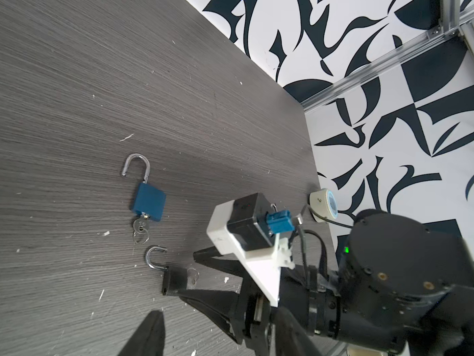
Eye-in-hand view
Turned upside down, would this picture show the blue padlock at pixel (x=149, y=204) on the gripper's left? no
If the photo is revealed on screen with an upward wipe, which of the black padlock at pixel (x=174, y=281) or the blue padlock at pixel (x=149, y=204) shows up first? the black padlock
